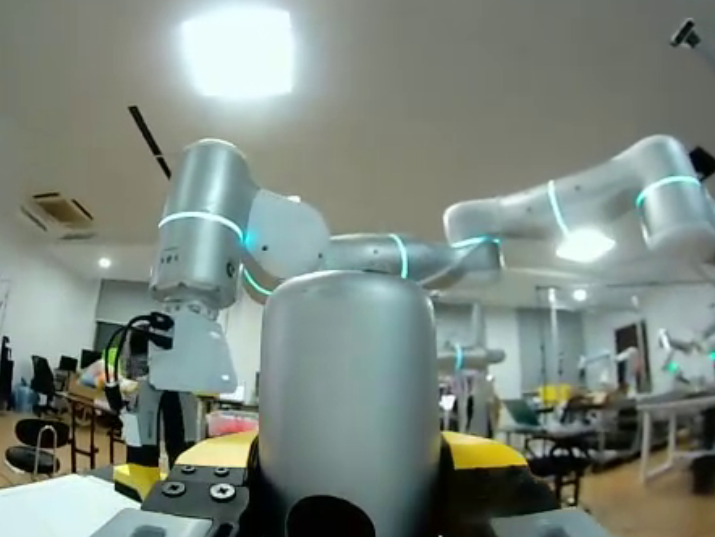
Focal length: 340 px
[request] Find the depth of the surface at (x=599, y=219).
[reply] 0.45 m
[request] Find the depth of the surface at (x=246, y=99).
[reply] 1.94 m
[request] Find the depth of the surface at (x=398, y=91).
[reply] 1.90 m
